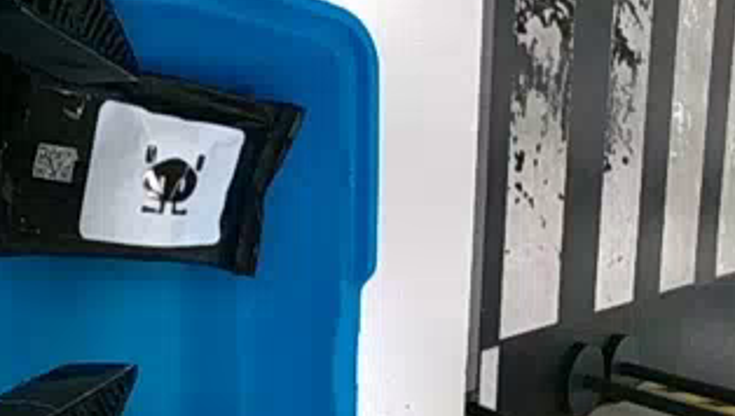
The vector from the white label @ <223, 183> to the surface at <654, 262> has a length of 2.98 m.
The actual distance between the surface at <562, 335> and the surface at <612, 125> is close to 0.94 m.
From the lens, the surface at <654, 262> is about 2.76 m away.
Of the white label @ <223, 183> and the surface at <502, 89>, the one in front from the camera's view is the white label @ <223, 183>.
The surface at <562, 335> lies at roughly 2.14 m from the camera.
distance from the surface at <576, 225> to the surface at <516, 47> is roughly 0.80 m
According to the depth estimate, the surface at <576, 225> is 2.15 m from the camera.
